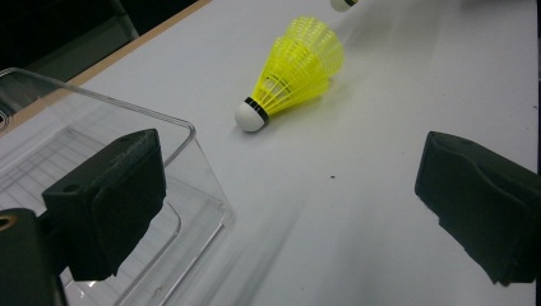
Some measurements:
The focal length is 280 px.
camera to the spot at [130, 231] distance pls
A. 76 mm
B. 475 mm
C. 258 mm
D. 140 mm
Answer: A
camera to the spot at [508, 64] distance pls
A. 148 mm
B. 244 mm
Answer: B
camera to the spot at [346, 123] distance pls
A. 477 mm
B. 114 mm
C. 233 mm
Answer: C
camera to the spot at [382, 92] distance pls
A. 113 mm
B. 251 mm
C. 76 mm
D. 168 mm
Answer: B
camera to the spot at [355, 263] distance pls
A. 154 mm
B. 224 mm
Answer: A
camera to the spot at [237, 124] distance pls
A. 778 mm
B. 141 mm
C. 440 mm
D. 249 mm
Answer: D
